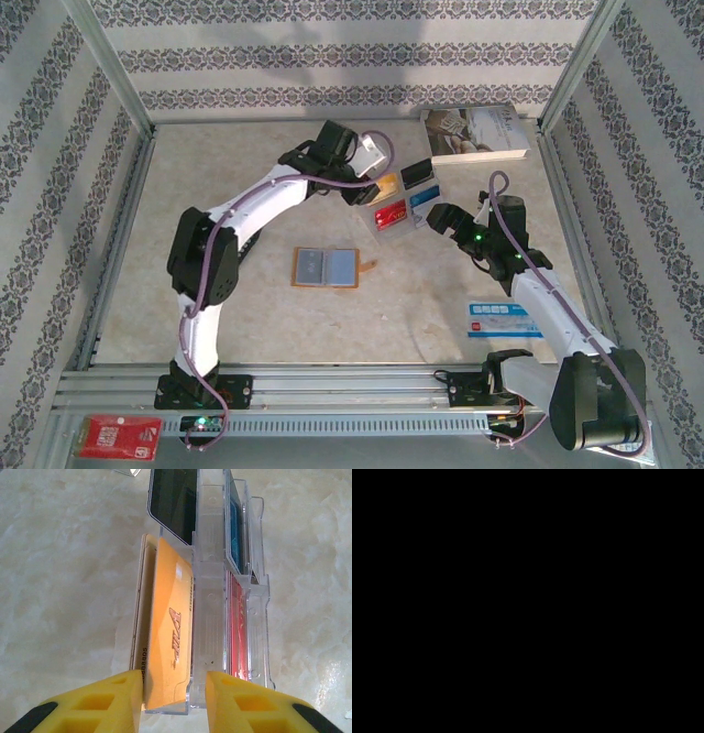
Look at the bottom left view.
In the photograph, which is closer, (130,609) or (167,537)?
(167,537)

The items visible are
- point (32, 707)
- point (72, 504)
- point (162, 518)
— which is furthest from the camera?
point (72, 504)

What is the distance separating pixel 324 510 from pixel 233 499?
14.3 cm

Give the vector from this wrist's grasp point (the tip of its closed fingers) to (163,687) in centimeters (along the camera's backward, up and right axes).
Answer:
(-1.6, -0.9, -0.5)

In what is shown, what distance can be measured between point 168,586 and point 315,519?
9.00 inches

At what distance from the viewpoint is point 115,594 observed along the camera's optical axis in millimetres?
234

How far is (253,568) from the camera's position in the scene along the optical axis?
0.626 ft

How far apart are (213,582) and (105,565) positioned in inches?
5.41

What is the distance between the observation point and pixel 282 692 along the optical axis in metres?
0.203

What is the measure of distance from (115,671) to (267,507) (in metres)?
0.253

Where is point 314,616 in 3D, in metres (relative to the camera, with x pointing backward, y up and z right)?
(-0.221, -0.014, 0.147)

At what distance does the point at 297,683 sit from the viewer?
20.5cm

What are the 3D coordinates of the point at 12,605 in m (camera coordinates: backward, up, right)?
(-0.235, -0.003, -0.175)

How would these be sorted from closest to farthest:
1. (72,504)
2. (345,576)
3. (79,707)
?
(79,707)
(345,576)
(72,504)

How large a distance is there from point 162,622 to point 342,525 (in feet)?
0.859

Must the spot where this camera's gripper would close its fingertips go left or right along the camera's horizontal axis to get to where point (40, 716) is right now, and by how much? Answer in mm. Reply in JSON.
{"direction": "left", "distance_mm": 36}

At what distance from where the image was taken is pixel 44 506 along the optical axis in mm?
267

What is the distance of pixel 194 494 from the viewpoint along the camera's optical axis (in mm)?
169

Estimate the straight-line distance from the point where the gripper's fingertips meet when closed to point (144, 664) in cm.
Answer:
1.9

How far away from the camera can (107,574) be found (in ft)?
0.789

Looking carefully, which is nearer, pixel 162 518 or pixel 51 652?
pixel 162 518

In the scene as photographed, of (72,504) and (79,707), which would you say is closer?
(79,707)

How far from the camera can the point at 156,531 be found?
0.252 m

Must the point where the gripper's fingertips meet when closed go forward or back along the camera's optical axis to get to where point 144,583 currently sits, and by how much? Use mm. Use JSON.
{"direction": "forward", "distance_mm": 21}

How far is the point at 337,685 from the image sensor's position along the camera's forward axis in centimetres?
20.3

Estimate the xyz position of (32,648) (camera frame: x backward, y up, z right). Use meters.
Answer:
(-0.222, -0.047, -0.145)

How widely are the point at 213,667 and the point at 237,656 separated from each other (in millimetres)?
21
